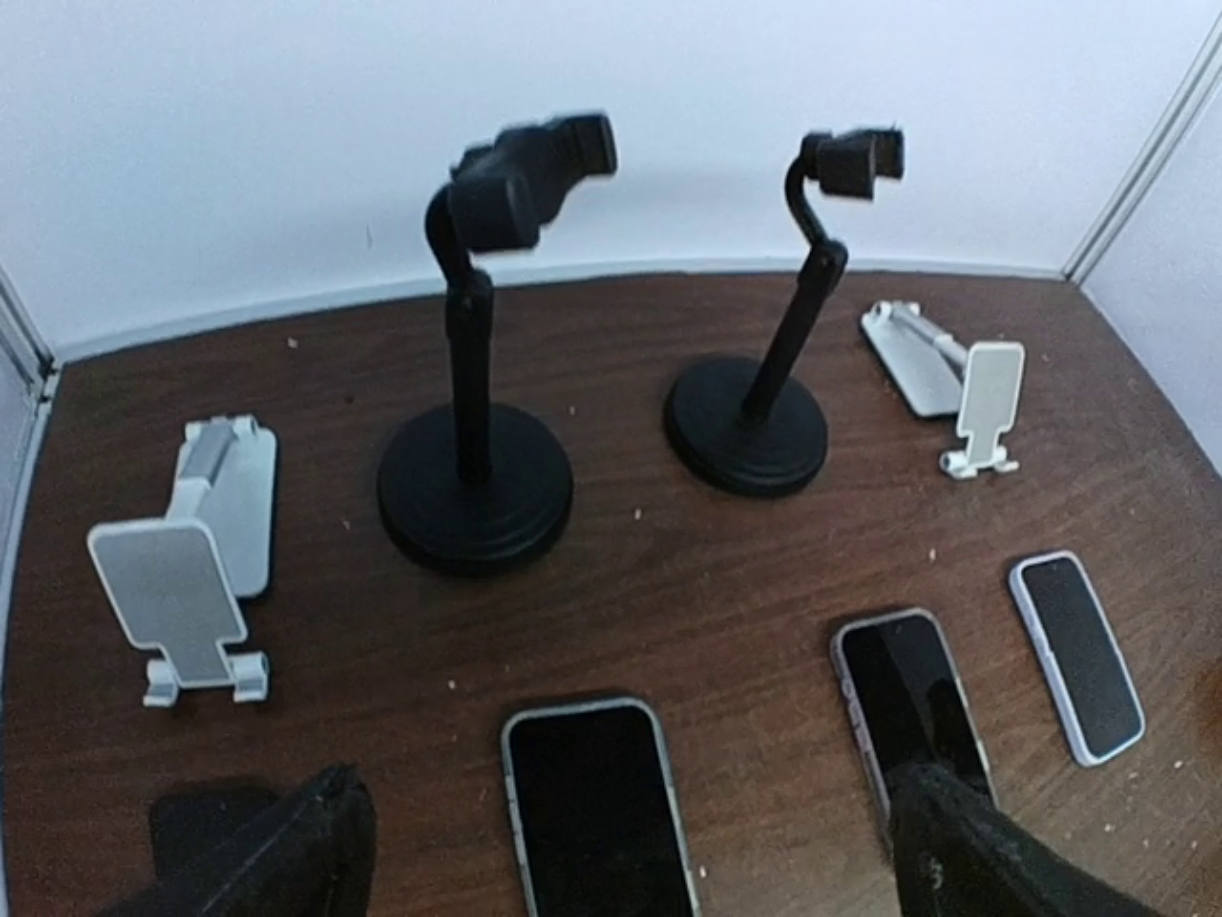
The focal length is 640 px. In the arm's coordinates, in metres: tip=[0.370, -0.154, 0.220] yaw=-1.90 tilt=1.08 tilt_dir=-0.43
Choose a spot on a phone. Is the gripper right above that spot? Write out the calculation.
Phone: pixel (600, 845)
Where the gripper would land: (555, 861)
Gap right in the image ~ 0.020 m
Gap up in the image ~ 0.008 m
Image right, in the arm's axes = (cos(yaw), sin(yaw)) = (cos(-1.90), sin(-1.90)) = (-0.323, -0.946)
Image up, in the arm's axes = (-sin(yaw), cos(yaw)) = (0.946, -0.323)
Move = gap right * image right + gap up * image up = 0.020 * (-0.323, -0.946) + 0.008 * (0.946, -0.323) = (0.001, -0.022) m
New position = tip + move = (0.370, -0.154) + (0.001, -0.022) = (0.371, -0.176) m
Length of the move = sqrt(0.001**2 + (-0.022)**2) = 0.022 m
Lined up (within 0.02 m)? 0.022 >= 0.02, so no
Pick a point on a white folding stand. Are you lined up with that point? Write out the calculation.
White folding stand: pixel (176, 574)
Where the gripper would land: (555, 861)
Gap right in the image ~ -0.179 m
Gap up in the image ~ 0.090 m
Image right, in the arm's axes = (cos(yaw), sin(yaw)) = (cos(-1.90), sin(-1.90)) = (-0.323, -0.946)
Image up, in the arm's axes = (-sin(yaw), cos(yaw)) = (0.946, -0.323)
Move = gap right * image right + gap up * image up = -0.179 * (-0.323, -0.946) + 0.090 * (0.946, -0.323) = (0.143, 0.140) m
New position = tip + move = (0.370, -0.154) + (0.143, 0.140) = (0.513, -0.014) m
Length of the move = sqrt(0.143**2 + 0.140**2) = 0.200 m
Lined up (within 0.02 m)? 0.200 >= 0.02, so no
